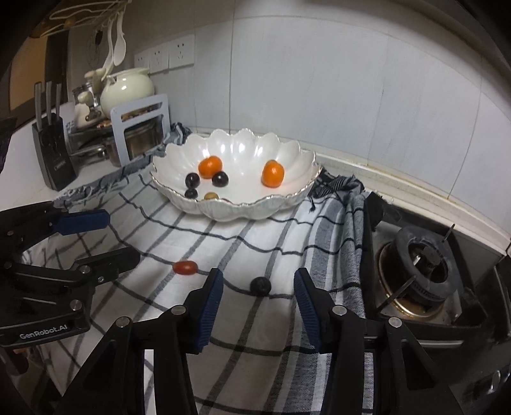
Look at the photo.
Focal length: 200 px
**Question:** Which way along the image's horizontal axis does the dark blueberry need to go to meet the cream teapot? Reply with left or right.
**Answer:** left

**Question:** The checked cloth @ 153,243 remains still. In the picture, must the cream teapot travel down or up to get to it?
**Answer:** down

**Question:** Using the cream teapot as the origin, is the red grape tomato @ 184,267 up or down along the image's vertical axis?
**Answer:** down

